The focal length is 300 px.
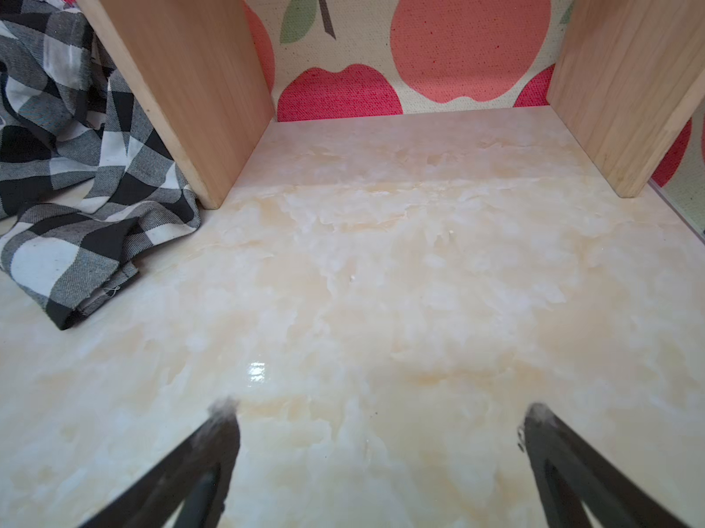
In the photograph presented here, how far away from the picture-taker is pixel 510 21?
34.1cm

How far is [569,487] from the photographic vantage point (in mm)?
75

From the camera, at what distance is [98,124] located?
1.141 feet

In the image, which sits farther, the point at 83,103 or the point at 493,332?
the point at 83,103

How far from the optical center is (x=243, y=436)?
0.558 feet

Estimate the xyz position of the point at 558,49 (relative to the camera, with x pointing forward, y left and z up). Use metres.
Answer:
(0.351, -0.259, 0.251)

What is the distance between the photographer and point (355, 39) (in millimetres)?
375

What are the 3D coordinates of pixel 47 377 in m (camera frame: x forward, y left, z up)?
(0.209, 0.198, -0.069)

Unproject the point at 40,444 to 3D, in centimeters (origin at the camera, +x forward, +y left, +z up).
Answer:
(18.3, 17.6, -9.5)

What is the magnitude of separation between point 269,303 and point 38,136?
1.072 feet

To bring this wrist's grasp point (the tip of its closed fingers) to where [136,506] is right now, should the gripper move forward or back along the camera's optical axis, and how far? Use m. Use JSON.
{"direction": "back", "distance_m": 0.029}

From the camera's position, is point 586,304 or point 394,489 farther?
point 586,304

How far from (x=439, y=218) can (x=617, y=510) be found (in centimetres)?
22.4

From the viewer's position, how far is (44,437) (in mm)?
185

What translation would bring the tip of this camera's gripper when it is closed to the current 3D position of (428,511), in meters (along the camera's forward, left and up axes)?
(0.042, -0.028, -0.059)

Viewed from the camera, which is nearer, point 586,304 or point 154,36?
point 586,304

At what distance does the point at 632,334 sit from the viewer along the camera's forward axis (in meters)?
0.176

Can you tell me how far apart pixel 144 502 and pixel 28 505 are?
166 millimetres

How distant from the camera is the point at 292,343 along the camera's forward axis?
20.2 centimetres

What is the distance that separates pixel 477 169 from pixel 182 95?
28.1 cm

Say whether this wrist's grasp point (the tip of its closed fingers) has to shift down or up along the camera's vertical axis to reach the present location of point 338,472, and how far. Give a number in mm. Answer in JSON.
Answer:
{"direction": "down", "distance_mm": 50}

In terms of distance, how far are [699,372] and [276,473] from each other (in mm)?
243

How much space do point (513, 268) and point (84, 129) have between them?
1.529 feet

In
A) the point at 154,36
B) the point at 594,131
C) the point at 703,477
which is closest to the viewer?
the point at 703,477

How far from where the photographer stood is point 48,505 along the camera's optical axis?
16.3 centimetres

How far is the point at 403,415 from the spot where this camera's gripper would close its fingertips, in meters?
0.079

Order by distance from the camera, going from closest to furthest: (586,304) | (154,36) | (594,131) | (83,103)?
(586,304), (154,36), (594,131), (83,103)
